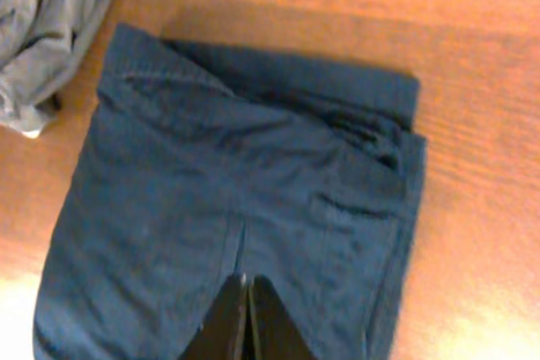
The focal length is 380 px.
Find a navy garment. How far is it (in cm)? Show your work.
Position in the image: (248, 175)
Edges: (68, 192), (408, 252)
Span in the image = sqrt((408 - 68)^2 + (252 - 192)^2) = 345 px
True span: about 25.1 cm
Distance = focal length * true span / span in the image = 380 * 25.1 / 345 = 27.6 cm
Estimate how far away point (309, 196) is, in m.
0.250
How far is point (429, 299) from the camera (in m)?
0.245
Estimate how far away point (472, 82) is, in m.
0.250
